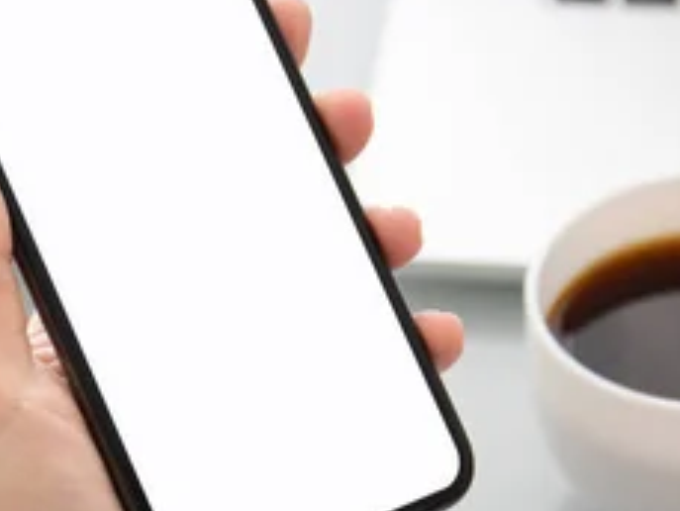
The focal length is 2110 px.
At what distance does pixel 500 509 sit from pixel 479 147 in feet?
0.52

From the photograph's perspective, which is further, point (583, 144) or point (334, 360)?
point (583, 144)

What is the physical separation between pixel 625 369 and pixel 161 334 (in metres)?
0.17

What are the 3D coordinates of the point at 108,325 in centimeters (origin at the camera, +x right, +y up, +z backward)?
(-7, -2, -60)

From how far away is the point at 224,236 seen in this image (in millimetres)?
619

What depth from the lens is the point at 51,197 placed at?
0.60 m

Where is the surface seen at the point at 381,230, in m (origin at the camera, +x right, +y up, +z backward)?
(0.01, 0.01, -0.66)

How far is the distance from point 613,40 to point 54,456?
0.38 m

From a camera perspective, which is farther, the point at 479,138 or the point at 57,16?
the point at 479,138

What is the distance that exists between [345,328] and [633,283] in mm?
131

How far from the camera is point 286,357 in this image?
2.01ft

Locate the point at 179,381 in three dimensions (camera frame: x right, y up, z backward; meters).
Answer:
(-0.05, -0.04, -0.60)

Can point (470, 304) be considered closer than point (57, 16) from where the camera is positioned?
No

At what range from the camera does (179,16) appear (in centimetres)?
63

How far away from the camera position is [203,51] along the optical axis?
629 mm

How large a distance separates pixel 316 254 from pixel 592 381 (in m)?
0.09

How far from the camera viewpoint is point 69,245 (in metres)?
0.60

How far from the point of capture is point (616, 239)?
70cm

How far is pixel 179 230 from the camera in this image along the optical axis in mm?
614

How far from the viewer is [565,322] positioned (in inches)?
27.5

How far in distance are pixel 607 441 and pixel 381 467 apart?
0.08m
